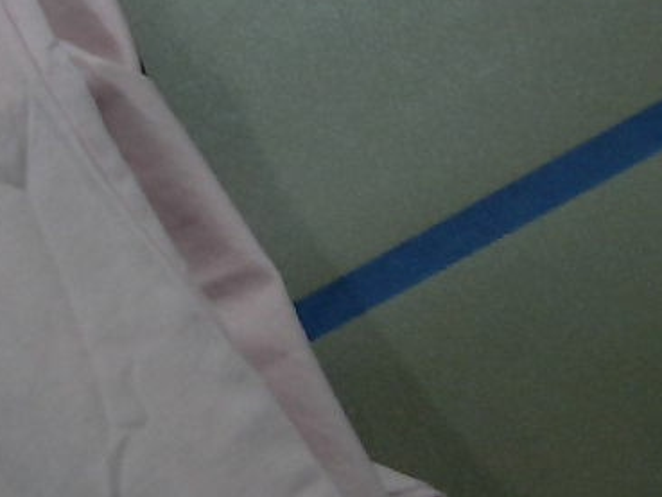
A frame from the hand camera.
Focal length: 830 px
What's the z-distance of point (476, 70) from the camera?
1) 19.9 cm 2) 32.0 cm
1)

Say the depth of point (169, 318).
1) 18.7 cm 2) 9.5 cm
1)

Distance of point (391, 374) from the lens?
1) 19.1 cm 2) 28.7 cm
1)

